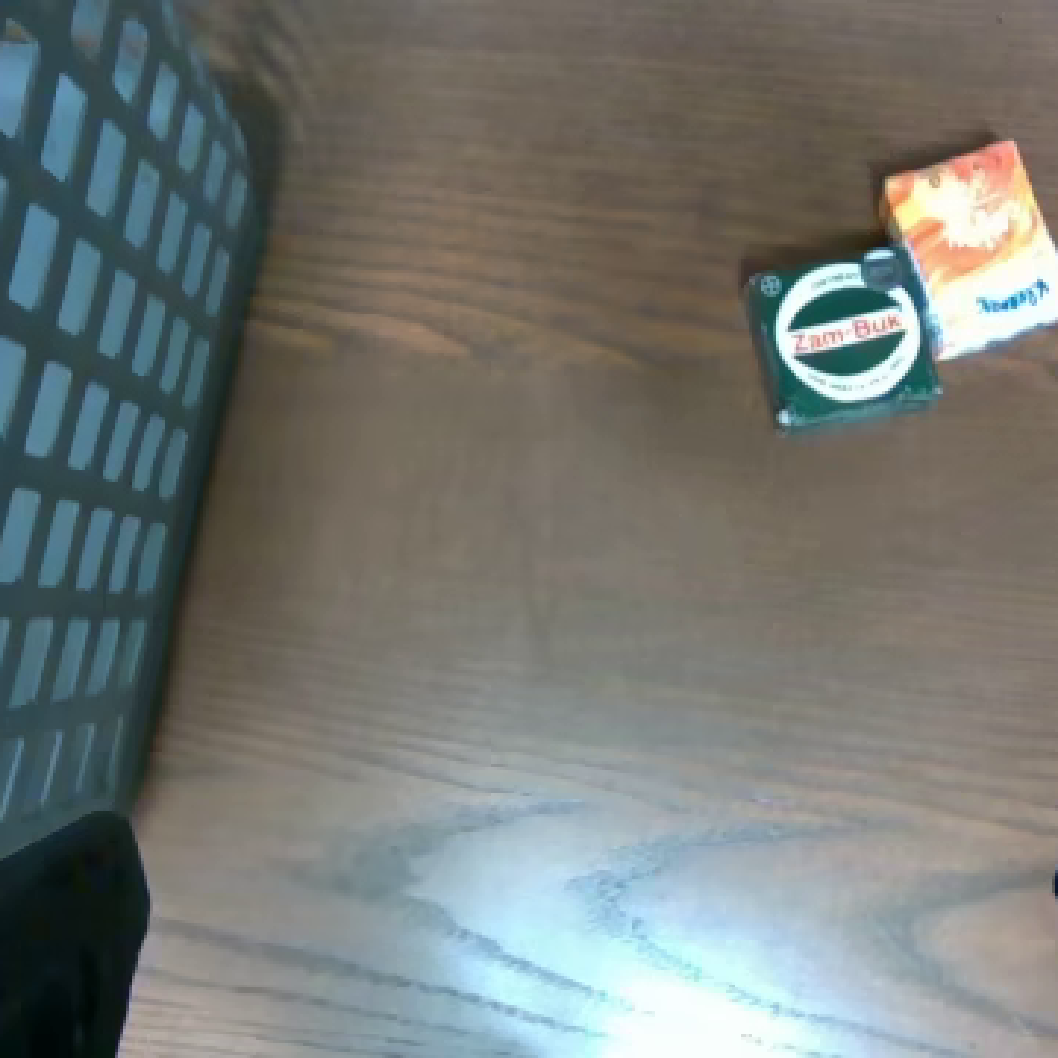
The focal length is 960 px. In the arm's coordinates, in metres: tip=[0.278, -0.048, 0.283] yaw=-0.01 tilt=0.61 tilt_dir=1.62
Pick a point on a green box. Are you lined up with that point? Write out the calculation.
Green box: pixel (836, 310)
Going straight down, the gripper lands at: (622, 722)
Error right in the image: about 0.083 m
Error up in the image: about 0.160 m
Image right, in the arm's axes = (cos(yaw), sin(yaw)) = (cos(-0.01), sin(-0.01)) = (1.000, -0.010)
Image up, in the arm's axes = (-sin(yaw), cos(yaw)) = (0.010, 1.000)
Move = error right * image right + error up * image up = 0.083 * (1.000, -0.010) + 0.160 * (0.010, 1.000) = (0.085, 0.159) m
Target = tip + move = (0.278, -0.048) + (0.085, 0.159) = (0.363, 0.111) m
Length of the move = sqrt(0.085^2 + 0.159^2) = 0.180 m
Lined up (within 0.02 m)? 0.180 >= 0.02, so no
